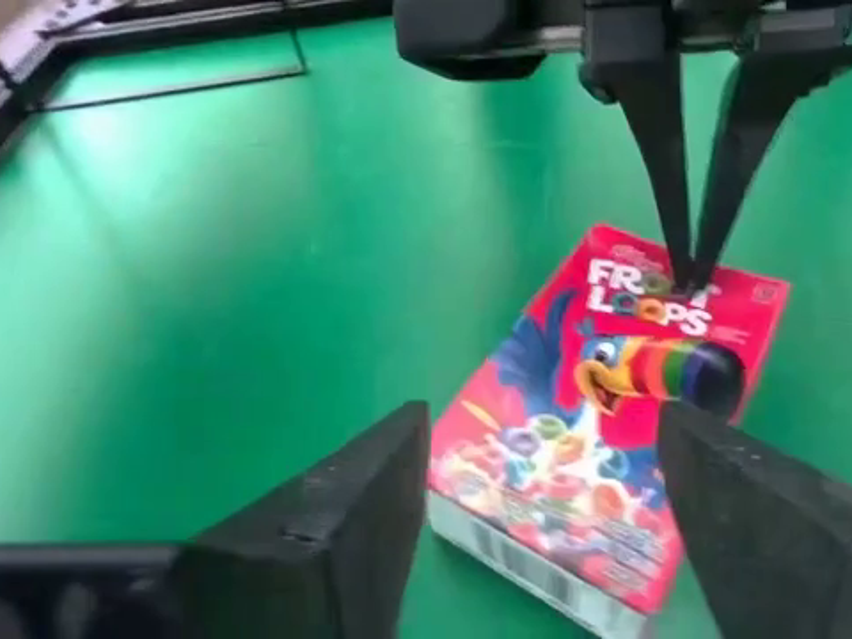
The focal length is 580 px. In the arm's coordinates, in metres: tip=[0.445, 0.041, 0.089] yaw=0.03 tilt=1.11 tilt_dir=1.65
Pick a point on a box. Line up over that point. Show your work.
Box: at (549, 503)
Where the gripper would land: (553, 521)
Gap right in the image ≈ 0.000 m
Gap up in the image ≈ 0.004 m
Image right, in the arm's axes = (cos(yaw), sin(yaw)) = (cos(0.03), sin(0.03)) = (1.000, 0.030)
Image up, in the arm's axes = (-sin(yaw), cos(yaw)) = (-0.030, 1.000)
Move = gap right * image right + gap up * image up = 0.000 * (1.000, 0.030) + 0.004 * (-0.030, 1.000) = (0.000, 0.004) m
Target = tip + move = (0.445, 0.041) + (0.000, 0.004) = (0.445, 0.045) m
Length of the move = sqrt(0.000^2 + 0.004^2) = 0.004 m
Lined up to begin with (within 0.02 m)? 0.004 < 0.02, so yes
